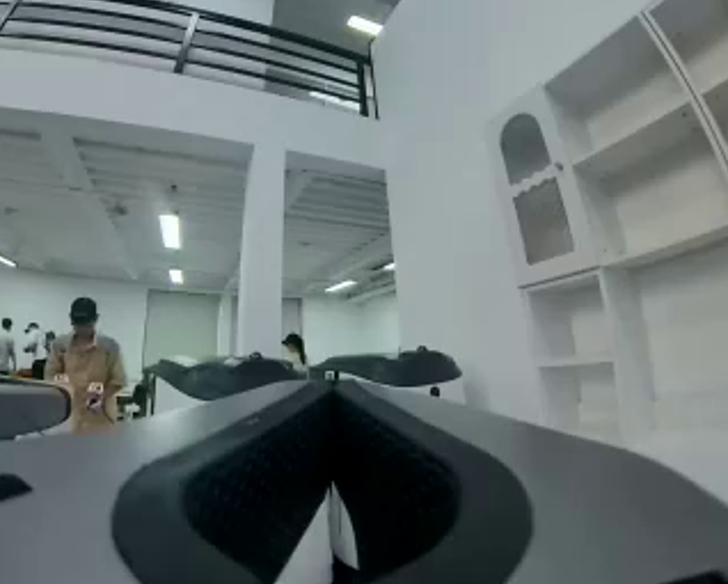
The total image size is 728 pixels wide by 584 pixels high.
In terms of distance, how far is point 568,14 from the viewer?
3.464ft

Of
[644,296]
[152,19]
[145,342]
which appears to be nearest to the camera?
[644,296]

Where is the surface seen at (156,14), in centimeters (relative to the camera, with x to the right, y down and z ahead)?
(-173.9, -221.4, 196.2)

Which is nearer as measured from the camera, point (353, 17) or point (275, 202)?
point (275, 202)

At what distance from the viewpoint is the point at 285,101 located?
2.126 m

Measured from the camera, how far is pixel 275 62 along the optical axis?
237.1 centimetres

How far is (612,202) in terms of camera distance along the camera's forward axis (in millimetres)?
1046

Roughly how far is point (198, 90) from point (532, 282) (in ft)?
7.241

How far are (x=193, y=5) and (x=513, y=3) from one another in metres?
2.818

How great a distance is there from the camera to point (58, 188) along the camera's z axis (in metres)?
2.634

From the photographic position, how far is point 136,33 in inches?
71.62

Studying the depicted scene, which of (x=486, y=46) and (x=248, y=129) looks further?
(x=248, y=129)

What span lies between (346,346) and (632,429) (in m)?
6.329

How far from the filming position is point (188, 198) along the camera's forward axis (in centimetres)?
312.9

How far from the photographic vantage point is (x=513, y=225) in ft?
3.805

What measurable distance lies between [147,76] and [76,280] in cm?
573.7

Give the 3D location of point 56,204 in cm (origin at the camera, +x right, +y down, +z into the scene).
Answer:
(-342.6, -78.7, 293.6)

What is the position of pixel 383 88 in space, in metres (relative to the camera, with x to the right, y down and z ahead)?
(0.181, -1.666, 2.512)

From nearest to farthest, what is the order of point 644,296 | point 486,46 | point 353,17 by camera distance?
point 644,296
point 486,46
point 353,17

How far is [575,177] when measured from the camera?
0.939m

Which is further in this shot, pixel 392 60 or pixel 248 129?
pixel 392 60

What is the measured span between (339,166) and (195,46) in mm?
1477

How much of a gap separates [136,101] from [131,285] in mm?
5431
